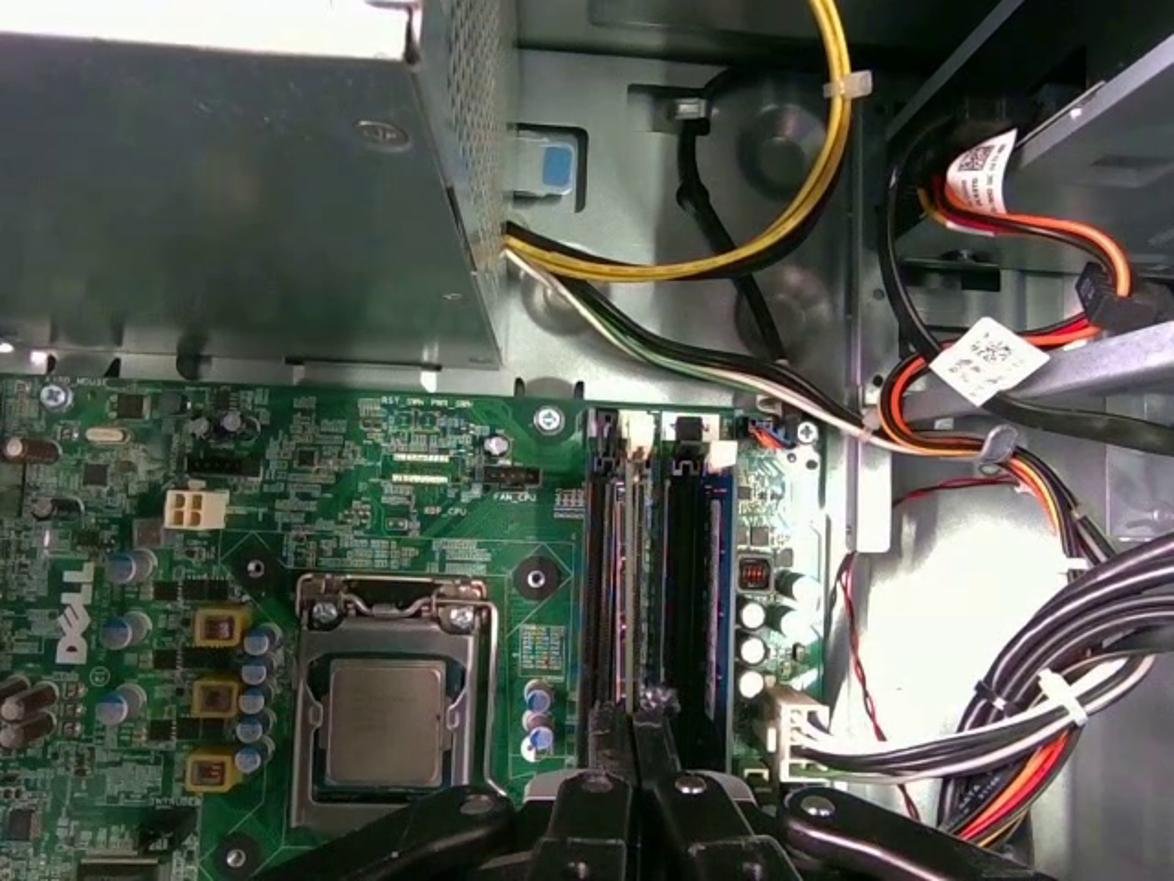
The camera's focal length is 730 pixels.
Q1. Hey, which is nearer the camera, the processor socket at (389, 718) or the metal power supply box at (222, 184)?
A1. The metal power supply box

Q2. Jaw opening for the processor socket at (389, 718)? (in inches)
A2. 1.2in

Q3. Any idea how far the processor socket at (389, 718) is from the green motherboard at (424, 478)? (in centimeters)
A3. 6.3cm

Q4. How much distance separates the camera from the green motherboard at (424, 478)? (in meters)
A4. 0.198m

